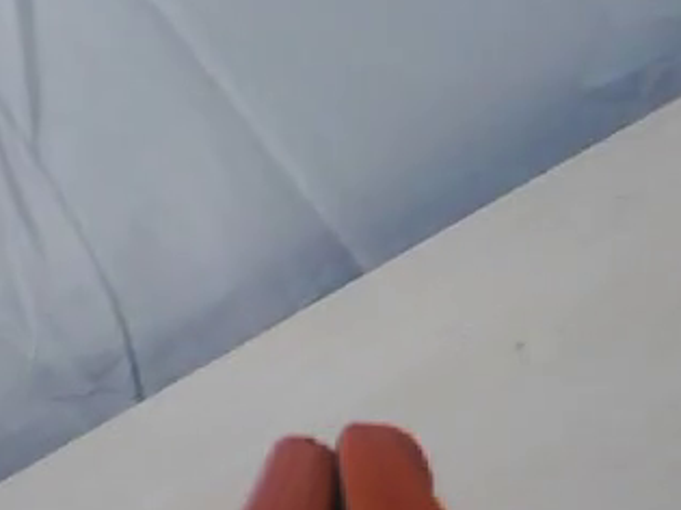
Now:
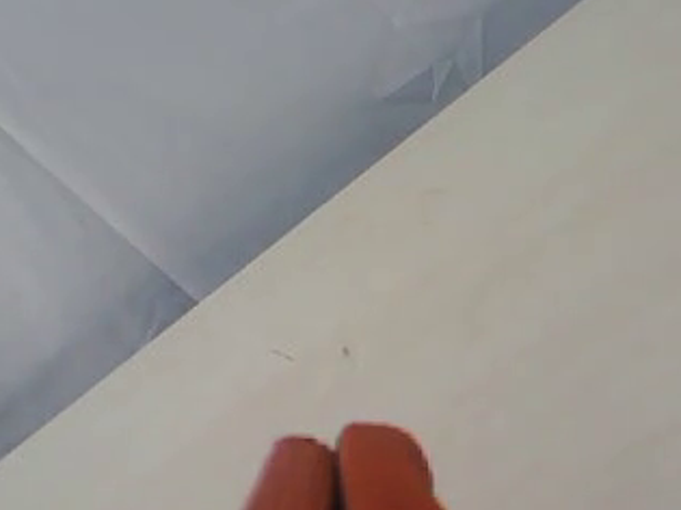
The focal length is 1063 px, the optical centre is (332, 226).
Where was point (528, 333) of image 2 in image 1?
out of view
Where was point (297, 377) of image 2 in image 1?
[465, 360]
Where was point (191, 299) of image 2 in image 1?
[359, 268]
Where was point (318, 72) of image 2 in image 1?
[525, 61]
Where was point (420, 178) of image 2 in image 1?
[617, 181]
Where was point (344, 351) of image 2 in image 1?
[519, 342]
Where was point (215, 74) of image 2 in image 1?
[421, 50]
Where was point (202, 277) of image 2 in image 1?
[374, 247]
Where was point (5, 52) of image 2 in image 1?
[224, 2]
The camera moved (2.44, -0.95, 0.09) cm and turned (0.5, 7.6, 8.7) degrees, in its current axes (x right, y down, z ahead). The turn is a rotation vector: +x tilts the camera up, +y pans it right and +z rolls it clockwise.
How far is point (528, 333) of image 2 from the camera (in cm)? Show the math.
In image 1: out of view, so can't triangulate
Depth by eye ≈ 45.2 cm
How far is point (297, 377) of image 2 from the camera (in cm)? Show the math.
In image 1: (465, 360)
Lens distortion: small
Without the rotation = (465, 360) rotated by (-0.5, -7.6, -8.7) degrees = (343, 357)
Disparity in x = 343 - 297 = 46 px
Pixels from centre = 343 - 332 = 11 px
Depth = (focal length × move right - pixels from centre × move ahead) / disparity = (1063 × 2.44 - 11 × 0.09) / 46 = (2593.72 - 0.99) / 46 = 2592.73 / 46 = 56.4 cm
